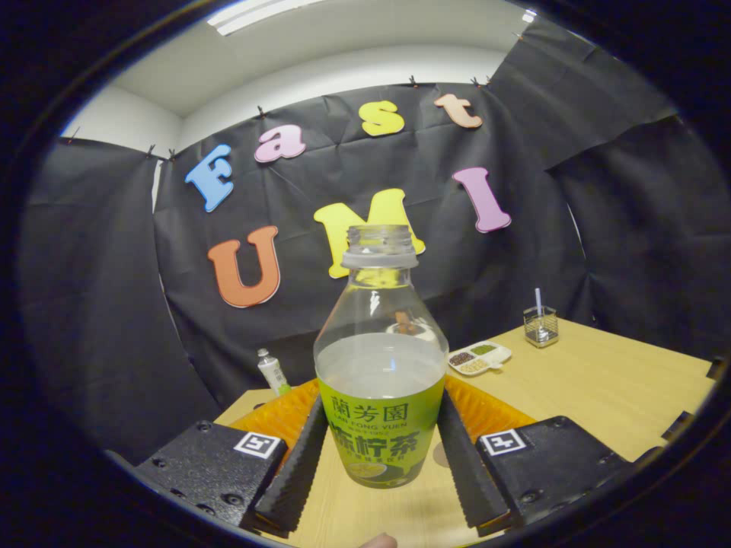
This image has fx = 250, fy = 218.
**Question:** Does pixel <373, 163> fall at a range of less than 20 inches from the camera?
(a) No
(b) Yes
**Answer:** a

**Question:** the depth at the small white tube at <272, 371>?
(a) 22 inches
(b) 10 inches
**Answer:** a

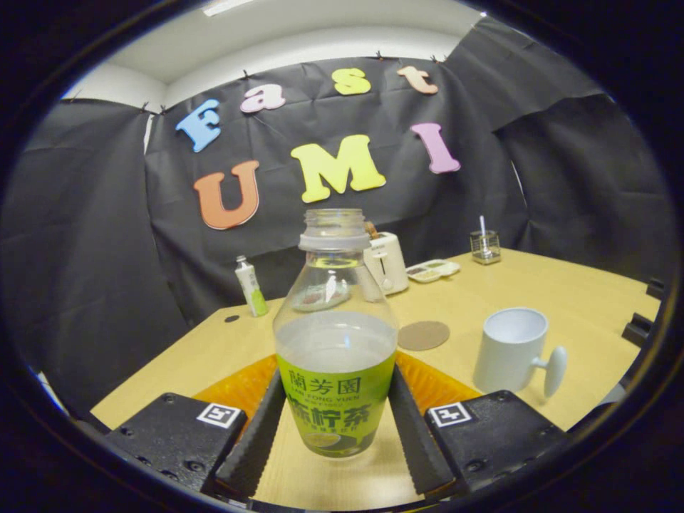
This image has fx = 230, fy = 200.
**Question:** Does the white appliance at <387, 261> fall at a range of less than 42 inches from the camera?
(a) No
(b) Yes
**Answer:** b

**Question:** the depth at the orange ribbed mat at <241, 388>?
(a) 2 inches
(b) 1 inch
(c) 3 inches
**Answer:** c

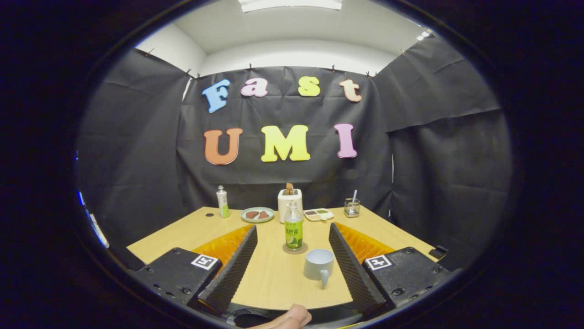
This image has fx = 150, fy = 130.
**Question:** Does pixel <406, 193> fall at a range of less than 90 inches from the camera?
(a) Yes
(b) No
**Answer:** a

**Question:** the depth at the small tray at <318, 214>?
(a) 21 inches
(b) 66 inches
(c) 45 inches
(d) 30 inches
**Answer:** d

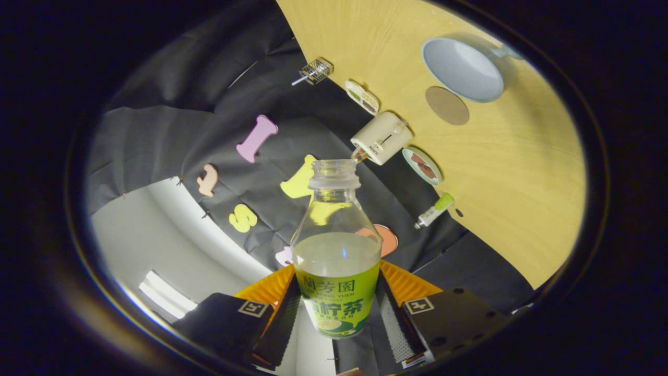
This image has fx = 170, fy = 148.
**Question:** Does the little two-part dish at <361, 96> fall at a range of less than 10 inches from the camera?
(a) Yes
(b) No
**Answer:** b

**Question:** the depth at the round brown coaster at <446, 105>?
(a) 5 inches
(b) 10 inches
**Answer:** b

